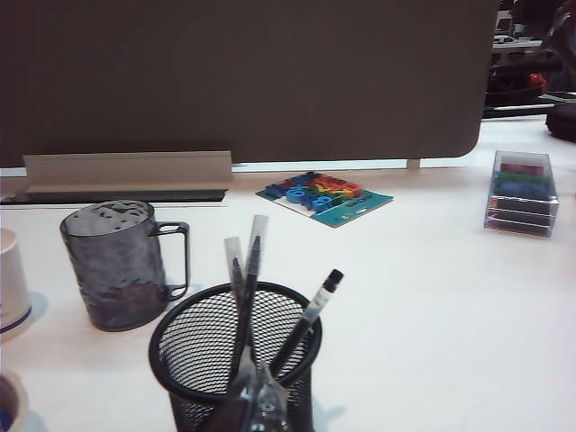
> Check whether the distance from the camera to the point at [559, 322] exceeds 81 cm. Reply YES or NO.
NO
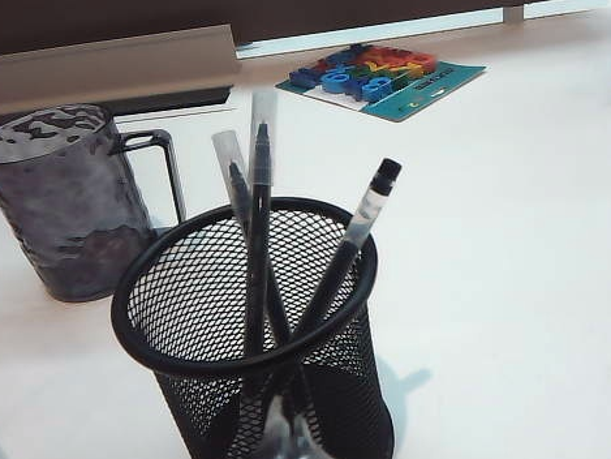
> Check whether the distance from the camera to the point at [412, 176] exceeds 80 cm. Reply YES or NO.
NO
